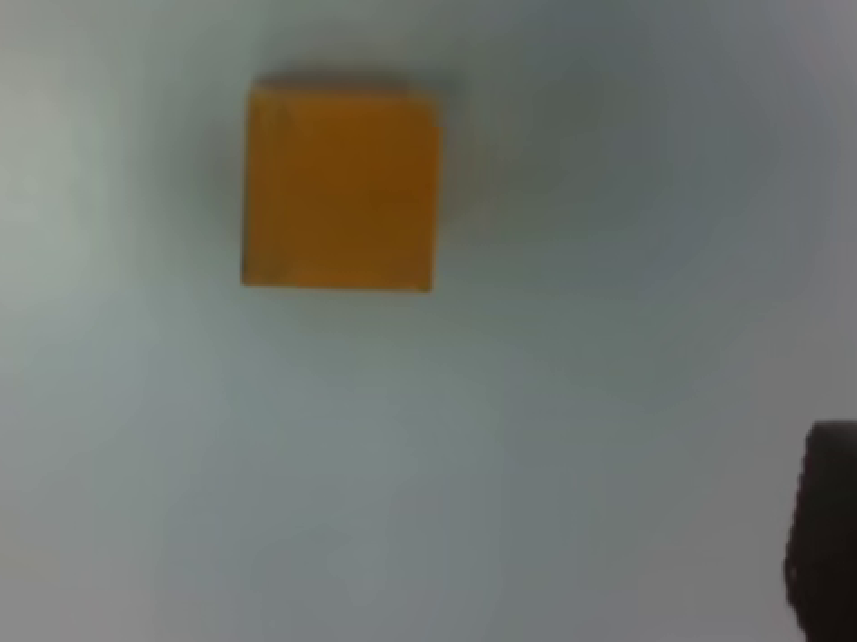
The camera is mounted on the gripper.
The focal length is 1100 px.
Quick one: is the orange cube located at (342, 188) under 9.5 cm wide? yes
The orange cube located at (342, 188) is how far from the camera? Close to 0.221 m.
